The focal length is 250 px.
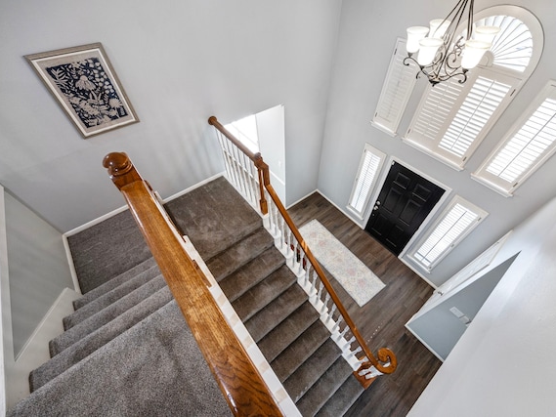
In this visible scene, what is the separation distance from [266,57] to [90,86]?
1.91 meters

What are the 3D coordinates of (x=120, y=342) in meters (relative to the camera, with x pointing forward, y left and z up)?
(1.56, 0.97, -0.83)

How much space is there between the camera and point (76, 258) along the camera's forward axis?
108 inches

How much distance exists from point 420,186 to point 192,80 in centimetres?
342

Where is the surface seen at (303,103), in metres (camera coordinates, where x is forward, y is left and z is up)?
(3.99, -0.43, 1.72)

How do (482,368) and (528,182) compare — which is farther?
(528,182)

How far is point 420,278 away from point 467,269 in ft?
3.71

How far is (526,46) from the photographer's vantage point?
219 cm

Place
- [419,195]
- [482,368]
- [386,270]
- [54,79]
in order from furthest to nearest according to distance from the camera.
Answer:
[386,270]
[419,195]
[54,79]
[482,368]

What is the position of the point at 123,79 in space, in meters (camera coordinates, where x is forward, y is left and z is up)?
(2.26, 1.38, 1.16)

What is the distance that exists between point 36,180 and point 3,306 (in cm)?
123

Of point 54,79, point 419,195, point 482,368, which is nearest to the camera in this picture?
point 482,368

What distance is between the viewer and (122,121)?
8.00 feet

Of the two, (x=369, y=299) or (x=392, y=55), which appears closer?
(x=392, y=55)

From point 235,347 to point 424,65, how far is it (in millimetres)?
2420

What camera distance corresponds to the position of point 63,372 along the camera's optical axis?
155 cm

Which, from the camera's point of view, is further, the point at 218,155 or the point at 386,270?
the point at 386,270

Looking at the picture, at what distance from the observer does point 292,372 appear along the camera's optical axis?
2.72m

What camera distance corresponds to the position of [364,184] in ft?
15.0

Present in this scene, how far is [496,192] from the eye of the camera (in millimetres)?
2869

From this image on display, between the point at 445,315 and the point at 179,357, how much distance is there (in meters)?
3.31

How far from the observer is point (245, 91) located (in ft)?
10.3

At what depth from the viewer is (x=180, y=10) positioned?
7.32 ft
